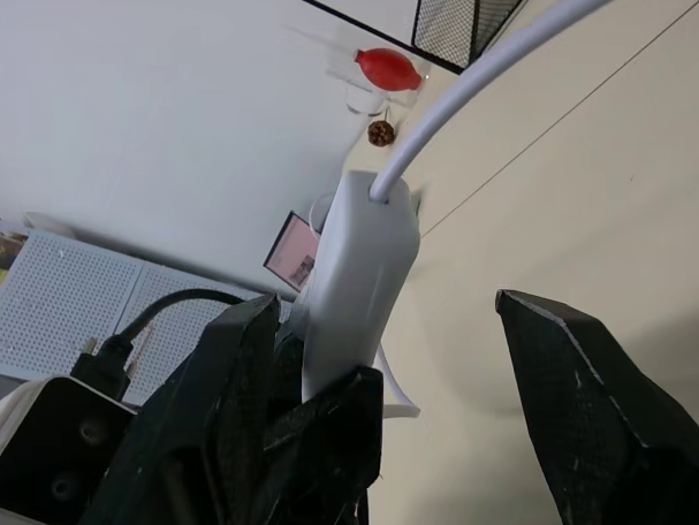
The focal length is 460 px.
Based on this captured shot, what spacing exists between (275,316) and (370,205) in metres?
0.033

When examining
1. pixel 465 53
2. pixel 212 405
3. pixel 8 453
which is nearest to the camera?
pixel 212 405

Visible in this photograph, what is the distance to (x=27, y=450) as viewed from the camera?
117 millimetres

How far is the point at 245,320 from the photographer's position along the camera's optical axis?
81 millimetres

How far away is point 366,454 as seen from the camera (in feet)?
0.313

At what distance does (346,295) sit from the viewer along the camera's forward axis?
9.0cm

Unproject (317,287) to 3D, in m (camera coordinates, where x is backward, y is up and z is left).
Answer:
(-0.093, -0.005, 0.007)

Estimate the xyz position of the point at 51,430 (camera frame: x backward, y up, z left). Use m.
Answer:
(-0.124, -0.047, 0.084)

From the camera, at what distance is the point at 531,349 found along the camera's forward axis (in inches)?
3.51

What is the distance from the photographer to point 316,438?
8.9 cm

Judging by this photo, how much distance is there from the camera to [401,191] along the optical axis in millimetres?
89

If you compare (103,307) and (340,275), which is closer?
(340,275)

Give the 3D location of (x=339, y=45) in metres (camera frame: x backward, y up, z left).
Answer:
(-0.601, 0.288, 0.014)

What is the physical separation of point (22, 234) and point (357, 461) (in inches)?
56.91

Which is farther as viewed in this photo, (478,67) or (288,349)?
(288,349)

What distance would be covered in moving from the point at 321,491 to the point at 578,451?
50mm

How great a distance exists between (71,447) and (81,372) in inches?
1.47

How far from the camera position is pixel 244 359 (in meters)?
0.073

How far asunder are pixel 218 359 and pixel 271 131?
0.774m

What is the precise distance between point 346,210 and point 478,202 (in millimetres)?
274

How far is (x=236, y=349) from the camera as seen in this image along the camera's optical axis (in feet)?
0.234

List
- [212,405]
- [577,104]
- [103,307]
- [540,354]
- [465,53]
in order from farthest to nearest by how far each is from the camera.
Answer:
[103,307]
[465,53]
[577,104]
[540,354]
[212,405]

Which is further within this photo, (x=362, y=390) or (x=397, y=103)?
(x=397, y=103)
